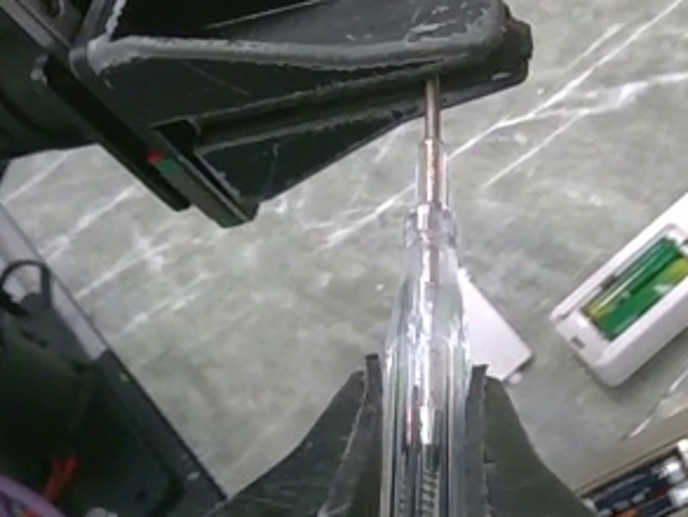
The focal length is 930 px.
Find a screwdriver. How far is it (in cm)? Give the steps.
Position in the image: (426, 367)
Endpoints: (383, 358), (468, 360)
Size in pixels = √((468 − 383)² + (360 − 358)²) = 85 px
True size ≈ 1.3 cm
Distance = focal length × true size ÷ size in pixels = 930 × 1.3 ÷ 85 = 14.2 cm
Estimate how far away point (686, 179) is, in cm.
39.5
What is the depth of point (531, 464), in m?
0.106
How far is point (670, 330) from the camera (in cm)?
35.1
